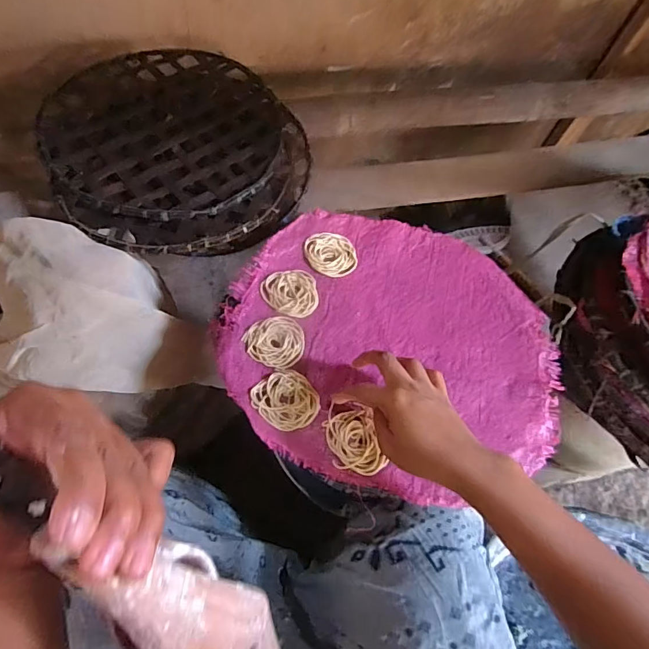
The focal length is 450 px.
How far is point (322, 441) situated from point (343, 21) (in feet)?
2.789

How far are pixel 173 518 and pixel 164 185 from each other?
43.2 cm

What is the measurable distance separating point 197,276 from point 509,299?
2.183 ft

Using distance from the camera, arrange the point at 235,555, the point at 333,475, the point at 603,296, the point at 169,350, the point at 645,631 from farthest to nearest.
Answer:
the point at 603,296 > the point at 169,350 > the point at 235,555 > the point at 333,475 > the point at 645,631

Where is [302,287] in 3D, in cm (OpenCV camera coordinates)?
(-3.1, -4.7, 56.8)

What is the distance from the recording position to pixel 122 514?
15.8 centimetres

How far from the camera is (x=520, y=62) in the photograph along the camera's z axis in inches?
42.48

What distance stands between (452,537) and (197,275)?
2.447ft

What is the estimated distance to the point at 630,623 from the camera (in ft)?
1.066

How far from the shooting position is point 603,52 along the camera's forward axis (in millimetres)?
1098

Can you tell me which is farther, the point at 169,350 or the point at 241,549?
the point at 169,350

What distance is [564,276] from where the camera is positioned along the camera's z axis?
0.705 meters

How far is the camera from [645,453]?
58.9 centimetres

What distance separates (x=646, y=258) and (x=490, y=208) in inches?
24.99

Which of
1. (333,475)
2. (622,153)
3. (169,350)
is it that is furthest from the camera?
(622,153)

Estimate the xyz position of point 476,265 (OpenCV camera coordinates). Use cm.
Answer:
(19.8, -8.0, 63.5)

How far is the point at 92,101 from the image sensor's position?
669mm

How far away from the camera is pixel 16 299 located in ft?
1.672

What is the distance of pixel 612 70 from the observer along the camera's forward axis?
3.627 ft

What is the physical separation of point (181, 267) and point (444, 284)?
0.642m

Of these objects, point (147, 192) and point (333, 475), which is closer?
point (333, 475)

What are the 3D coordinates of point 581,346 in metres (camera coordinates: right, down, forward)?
(0.330, 0.028, 0.637)

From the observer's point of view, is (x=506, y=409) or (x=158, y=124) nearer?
(x=506, y=409)
